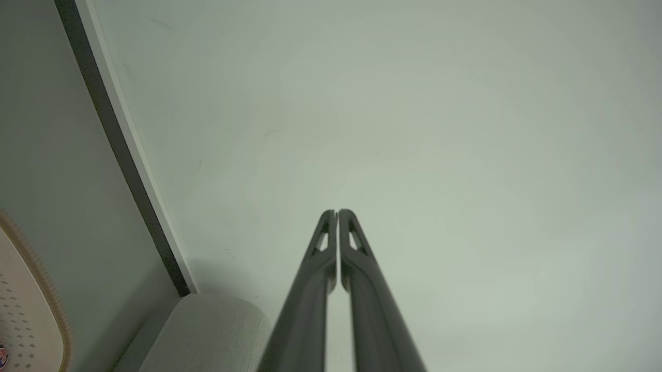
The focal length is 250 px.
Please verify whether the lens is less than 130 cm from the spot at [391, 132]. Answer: Yep.
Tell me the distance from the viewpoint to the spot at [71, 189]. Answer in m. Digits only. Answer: 0.465
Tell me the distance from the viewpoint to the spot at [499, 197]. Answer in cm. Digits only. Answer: 62.7
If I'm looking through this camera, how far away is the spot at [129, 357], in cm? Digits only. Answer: 56.5
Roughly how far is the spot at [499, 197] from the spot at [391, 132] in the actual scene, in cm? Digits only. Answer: 33.1
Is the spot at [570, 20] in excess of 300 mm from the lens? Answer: Yep.
